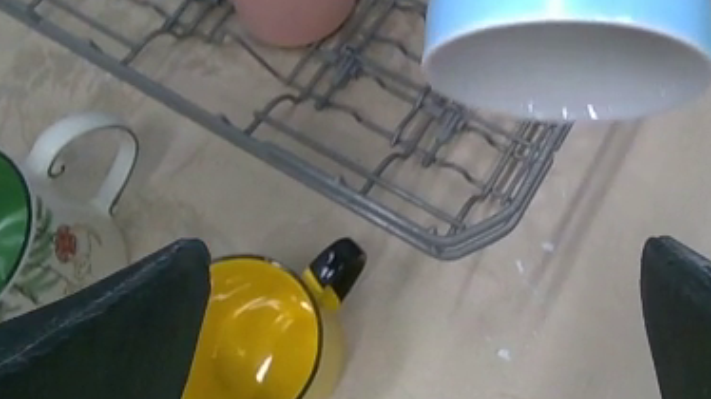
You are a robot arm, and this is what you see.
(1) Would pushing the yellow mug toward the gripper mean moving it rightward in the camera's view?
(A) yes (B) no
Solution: (A) yes
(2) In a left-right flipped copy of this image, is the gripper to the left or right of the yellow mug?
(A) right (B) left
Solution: (B) left
